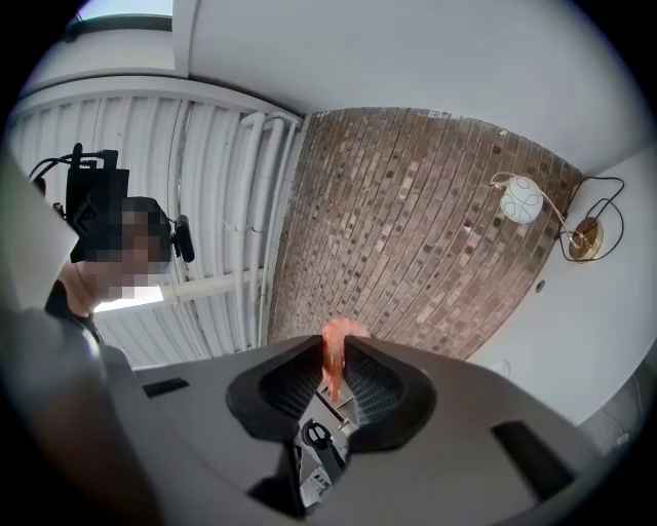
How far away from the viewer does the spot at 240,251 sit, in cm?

138.0 centimetres

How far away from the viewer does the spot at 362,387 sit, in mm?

83 millimetres

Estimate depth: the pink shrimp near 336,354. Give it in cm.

10.1 centimetres

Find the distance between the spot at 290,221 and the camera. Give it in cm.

149.7 centimetres

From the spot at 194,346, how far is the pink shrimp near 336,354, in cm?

313.1 centimetres

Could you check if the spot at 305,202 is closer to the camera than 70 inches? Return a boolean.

true

